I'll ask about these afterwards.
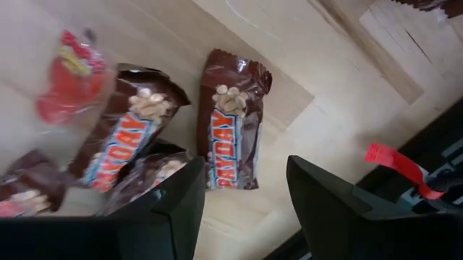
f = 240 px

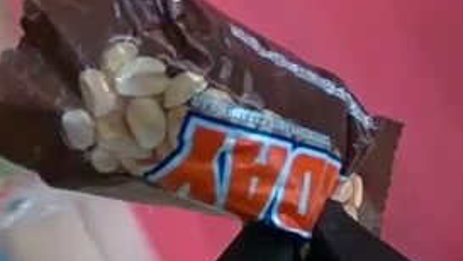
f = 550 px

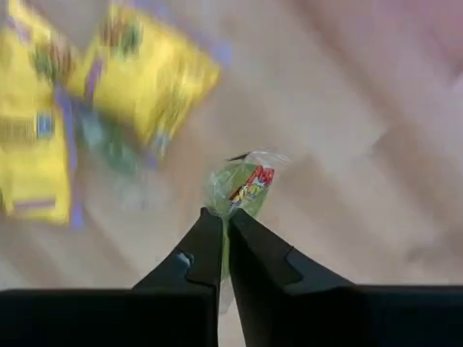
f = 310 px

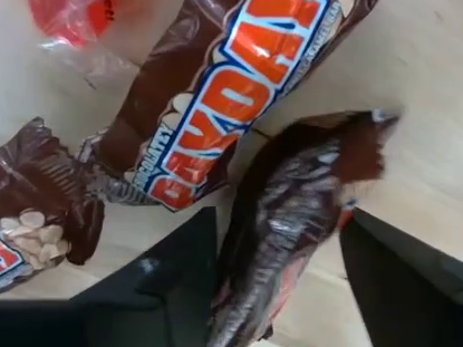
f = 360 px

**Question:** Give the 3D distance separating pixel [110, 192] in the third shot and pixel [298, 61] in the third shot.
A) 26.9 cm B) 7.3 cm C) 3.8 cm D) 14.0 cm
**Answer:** D) 14.0 cm

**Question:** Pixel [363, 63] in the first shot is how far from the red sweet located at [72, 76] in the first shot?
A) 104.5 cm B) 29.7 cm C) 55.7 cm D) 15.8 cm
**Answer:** D) 15.8 cm

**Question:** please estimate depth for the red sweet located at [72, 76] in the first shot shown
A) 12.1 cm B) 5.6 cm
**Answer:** A) 12.1 cm

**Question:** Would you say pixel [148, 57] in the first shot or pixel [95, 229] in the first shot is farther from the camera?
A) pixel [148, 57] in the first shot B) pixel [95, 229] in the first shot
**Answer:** A) pixel [148, 57] in the first shot

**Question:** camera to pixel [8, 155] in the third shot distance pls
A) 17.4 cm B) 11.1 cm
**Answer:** A) 17.4 cm

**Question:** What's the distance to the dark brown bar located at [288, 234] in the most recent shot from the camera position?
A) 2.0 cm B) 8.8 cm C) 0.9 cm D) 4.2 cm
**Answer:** B) 8.8 cm

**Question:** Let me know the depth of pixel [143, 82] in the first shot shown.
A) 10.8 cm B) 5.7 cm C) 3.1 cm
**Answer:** A) 10.8 cm

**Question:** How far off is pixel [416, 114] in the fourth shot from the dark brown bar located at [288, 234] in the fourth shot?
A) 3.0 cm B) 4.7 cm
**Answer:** B) 4.7 cm

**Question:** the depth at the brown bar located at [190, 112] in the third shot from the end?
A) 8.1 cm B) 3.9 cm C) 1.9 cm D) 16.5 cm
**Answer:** A) 8.1 cm

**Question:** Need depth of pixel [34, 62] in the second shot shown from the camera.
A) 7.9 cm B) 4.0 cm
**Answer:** A) 7.9 cm

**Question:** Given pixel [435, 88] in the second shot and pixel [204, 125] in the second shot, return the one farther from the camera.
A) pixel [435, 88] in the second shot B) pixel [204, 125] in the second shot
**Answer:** A) pixel [435, 88] in the second shot

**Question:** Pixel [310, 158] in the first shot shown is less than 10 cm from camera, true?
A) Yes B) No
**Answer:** B) No

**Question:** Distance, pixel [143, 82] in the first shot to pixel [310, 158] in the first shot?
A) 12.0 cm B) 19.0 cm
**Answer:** A) 12.0 cm

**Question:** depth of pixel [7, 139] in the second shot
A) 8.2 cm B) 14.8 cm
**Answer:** A) 8.2 cm

